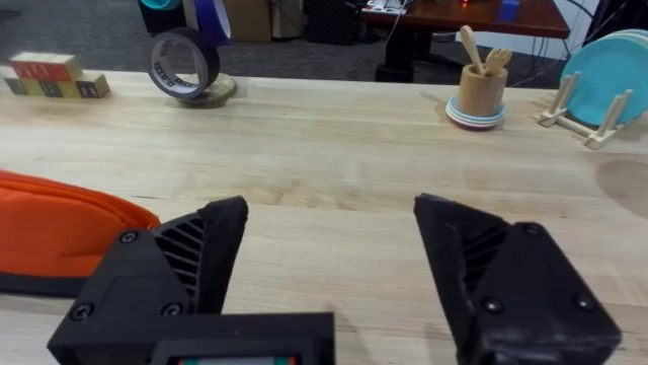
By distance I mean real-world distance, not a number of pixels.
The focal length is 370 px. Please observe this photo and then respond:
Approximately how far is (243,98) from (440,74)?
7.805 ft

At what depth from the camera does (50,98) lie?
0.587 m

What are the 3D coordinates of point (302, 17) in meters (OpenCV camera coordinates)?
(-0.223, -1.353, 3.142)

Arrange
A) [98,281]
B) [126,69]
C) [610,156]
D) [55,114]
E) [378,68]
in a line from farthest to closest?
1. [126,69]
2. [378,68]
3. [55,114]
4. [610,156]
5. [98,281]

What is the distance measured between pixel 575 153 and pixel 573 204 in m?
0.107

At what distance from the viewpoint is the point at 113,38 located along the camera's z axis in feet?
10.322

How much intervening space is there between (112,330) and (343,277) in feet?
0.815

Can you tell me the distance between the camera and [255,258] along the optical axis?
13.81 inches

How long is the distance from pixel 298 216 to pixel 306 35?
3047mm

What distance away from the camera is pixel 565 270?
118 millimetres

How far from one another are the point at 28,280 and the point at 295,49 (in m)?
2.959

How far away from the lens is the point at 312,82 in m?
0.636

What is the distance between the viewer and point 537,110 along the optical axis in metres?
0.569

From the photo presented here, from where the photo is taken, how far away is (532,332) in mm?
99

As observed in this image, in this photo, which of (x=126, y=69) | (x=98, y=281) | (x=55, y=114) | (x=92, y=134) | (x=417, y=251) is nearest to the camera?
(x=98, y=281)

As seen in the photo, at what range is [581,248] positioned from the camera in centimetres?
36.1

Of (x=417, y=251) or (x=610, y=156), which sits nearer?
(x=417, y=251)

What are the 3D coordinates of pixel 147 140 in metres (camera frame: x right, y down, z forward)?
(-0.245, -0.050, 0.501)

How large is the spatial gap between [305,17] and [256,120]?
2909 mm

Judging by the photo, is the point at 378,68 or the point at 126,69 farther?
the point at 126,69

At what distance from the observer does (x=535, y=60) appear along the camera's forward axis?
9.216 feet

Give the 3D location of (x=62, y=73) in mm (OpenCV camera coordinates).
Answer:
(-406, -158, 563)

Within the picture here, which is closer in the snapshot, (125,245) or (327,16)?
(125,245)
